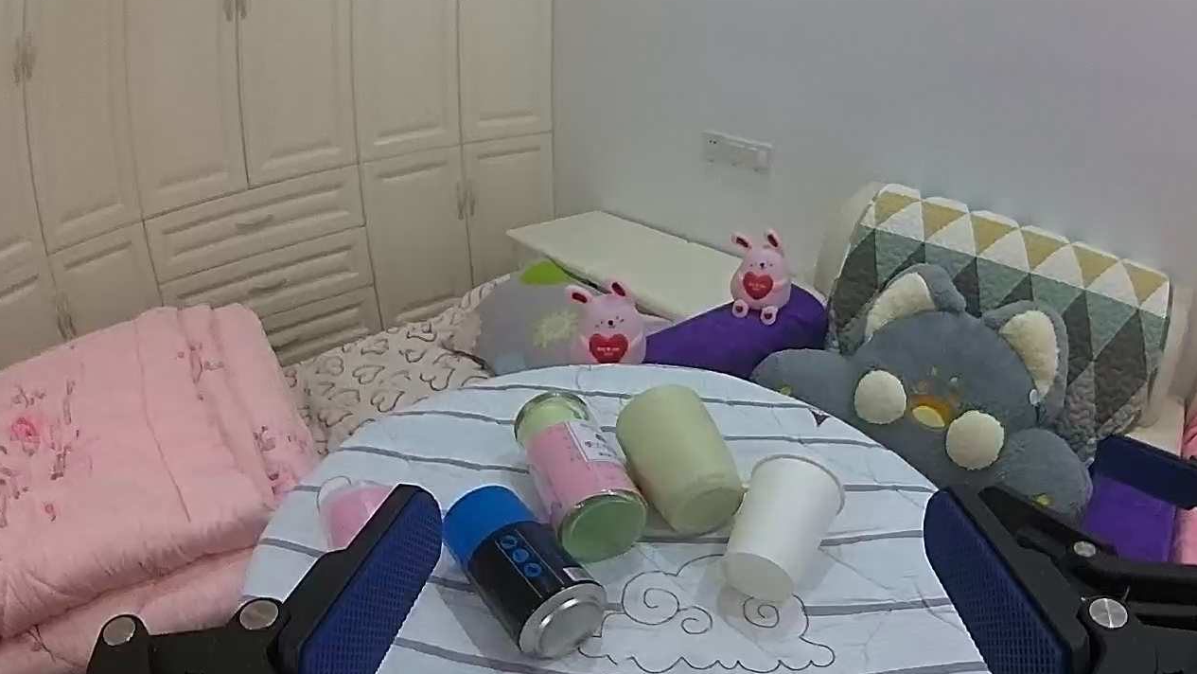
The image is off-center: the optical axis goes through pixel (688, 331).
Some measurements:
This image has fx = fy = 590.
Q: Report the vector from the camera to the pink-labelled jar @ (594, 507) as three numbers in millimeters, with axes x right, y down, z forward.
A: [-56, 123, 371]
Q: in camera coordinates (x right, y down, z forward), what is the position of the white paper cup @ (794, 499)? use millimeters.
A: [77, 119, 374]
